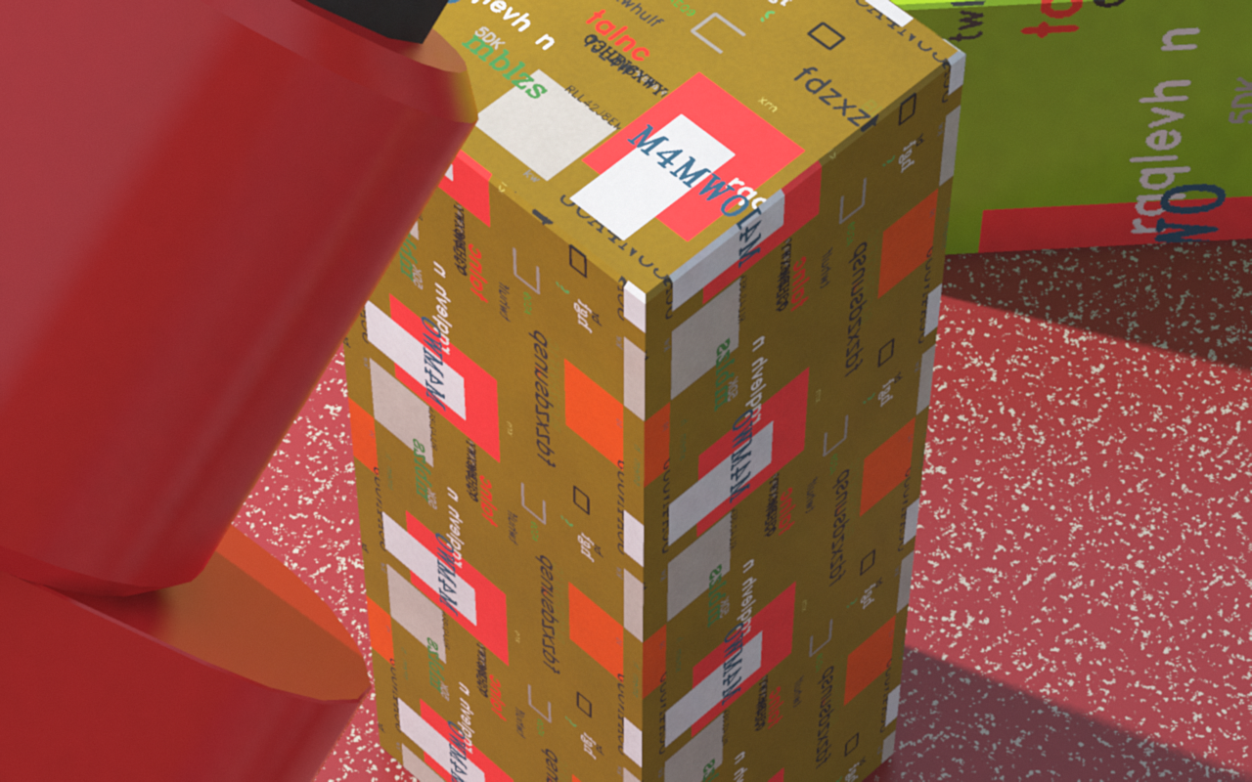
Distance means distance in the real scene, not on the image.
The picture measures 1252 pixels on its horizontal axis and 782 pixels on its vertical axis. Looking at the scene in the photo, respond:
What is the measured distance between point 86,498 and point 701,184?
254 millimetres

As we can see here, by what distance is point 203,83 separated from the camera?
300 millimetres

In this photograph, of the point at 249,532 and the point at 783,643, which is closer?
the point at 783,643

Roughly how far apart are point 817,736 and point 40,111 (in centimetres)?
40.9

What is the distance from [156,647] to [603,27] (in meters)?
0.267

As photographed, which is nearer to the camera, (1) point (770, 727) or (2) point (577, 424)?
(2) point (577, 424)

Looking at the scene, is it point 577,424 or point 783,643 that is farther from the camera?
point 783,643

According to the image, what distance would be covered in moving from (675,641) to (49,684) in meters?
0.307

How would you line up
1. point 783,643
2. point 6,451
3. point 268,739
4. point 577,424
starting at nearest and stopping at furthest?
point 6,451, point 268,739, point 577,424, point 783,643

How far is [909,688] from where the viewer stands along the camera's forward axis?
0.735 m

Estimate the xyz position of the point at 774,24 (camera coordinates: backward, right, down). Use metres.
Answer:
(-0.575, 0.022, -0.054)

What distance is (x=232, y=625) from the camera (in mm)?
337

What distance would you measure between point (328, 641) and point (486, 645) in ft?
1.020

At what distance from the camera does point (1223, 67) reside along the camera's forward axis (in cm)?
75.8

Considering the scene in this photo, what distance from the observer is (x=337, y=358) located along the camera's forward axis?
0.782 metres

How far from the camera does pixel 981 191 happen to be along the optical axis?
782 mm

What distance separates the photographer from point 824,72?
56.9 cm

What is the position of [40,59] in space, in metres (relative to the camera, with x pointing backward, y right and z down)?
(-0.298, -0.045, -0.025)

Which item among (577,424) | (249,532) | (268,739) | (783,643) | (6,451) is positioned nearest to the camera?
(6,451)

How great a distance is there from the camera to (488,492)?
24.47 inches

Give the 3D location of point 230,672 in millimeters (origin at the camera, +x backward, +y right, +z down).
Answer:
(-324, -33, 23)

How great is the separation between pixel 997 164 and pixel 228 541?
43.3 cm

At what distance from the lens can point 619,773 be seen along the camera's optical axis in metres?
0.649
